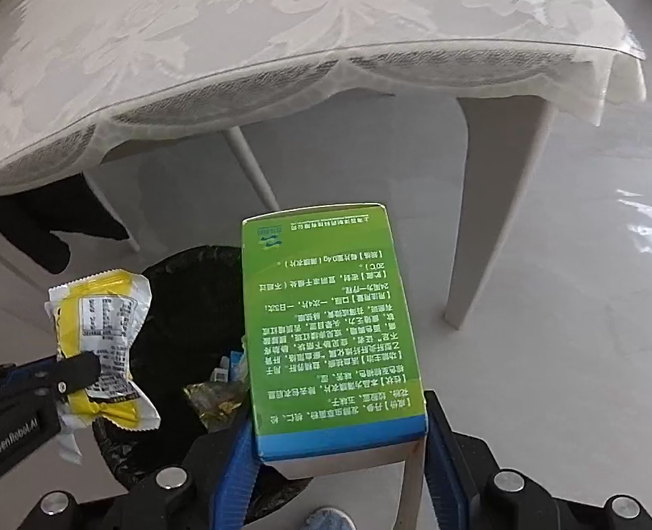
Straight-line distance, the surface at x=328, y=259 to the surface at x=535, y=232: 97.3 centimetres.
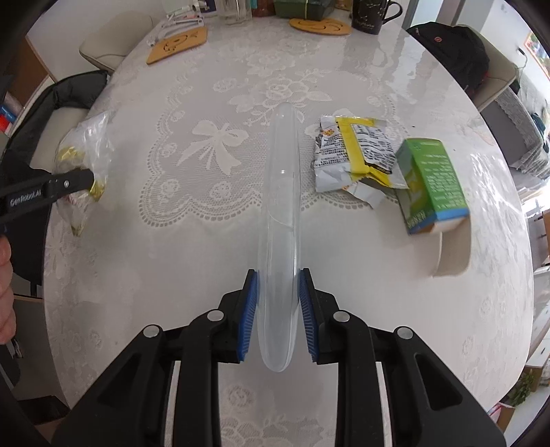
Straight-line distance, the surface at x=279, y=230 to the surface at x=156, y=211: 13.3 centimetres.
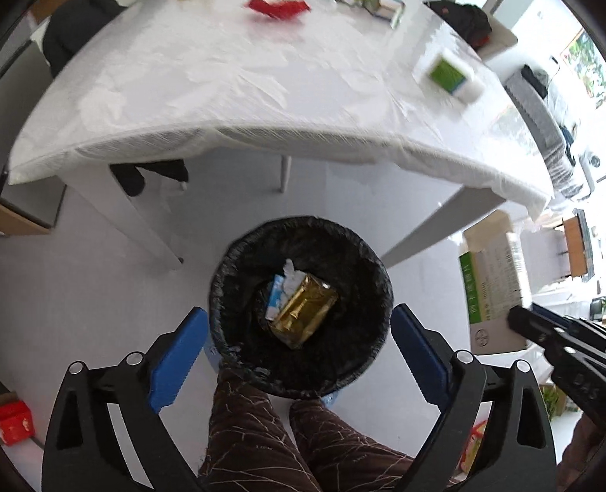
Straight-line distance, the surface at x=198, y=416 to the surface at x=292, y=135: 98.7 centimetres.
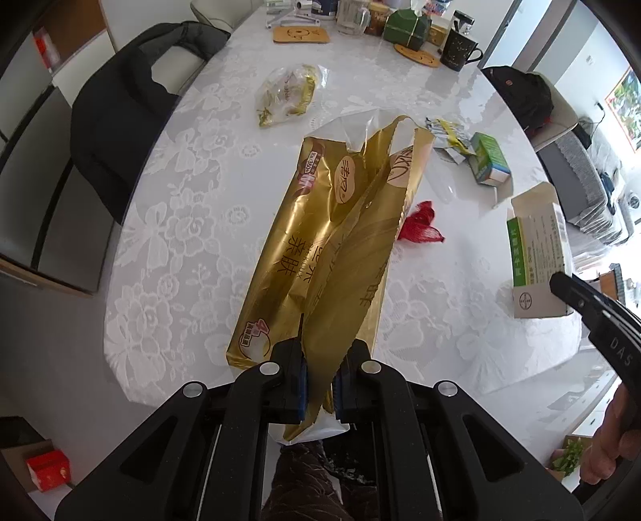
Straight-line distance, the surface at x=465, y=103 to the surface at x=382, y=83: 21.0 centimetres.
